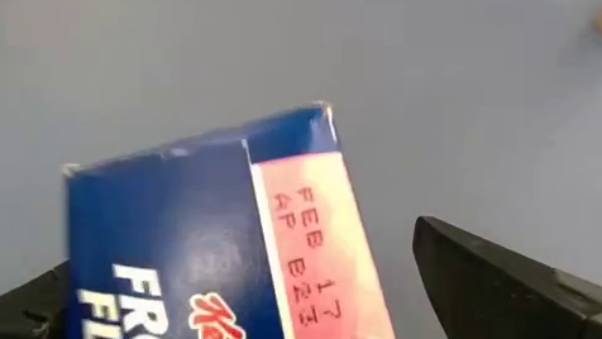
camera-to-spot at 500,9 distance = 0.204 metres
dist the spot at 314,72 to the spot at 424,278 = 0.124 metres
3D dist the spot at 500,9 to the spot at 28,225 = 0.250 metres
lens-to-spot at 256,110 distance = 0.197 metres
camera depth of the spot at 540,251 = 0.170 metres
